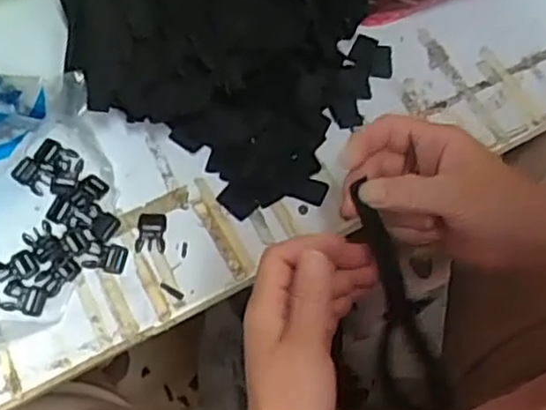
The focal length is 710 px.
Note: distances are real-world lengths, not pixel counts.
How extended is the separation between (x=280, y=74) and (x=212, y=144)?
7.7cm

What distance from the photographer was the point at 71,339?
0.518m

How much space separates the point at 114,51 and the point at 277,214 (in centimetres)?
17.4

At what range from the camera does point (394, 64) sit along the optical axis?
0.597m

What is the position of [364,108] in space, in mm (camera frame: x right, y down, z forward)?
(76, -81, 584)

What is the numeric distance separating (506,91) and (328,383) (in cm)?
32.3

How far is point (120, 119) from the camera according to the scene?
56.9cm

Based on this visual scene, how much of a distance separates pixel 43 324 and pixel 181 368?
0.542m

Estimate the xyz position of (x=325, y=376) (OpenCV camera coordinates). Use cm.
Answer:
(2.9, 9.3, 38.6)

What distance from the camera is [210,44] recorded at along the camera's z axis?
52.2 centimetres

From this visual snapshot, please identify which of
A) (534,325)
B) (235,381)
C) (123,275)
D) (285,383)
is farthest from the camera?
(235,381)

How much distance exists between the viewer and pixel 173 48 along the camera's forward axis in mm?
515

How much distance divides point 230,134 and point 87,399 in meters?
0.288

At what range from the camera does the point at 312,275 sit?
0.405 meters

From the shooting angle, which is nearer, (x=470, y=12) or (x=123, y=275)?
(x=123, y=275)

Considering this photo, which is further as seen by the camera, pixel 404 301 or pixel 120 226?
pixel 120 226

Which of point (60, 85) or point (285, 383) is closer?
point (285, 383)

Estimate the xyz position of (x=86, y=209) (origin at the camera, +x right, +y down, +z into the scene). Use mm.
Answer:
(-146, 3, 551)

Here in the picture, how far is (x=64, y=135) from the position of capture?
0.562 meters

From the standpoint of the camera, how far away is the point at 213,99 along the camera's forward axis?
528mm

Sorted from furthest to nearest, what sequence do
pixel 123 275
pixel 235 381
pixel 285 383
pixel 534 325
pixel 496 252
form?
pixel 235 381
pixel 534 325
pixel 123 275
pixel 496 252
pixel 285 383

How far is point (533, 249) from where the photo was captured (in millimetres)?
427

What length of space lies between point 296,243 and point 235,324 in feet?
1.246
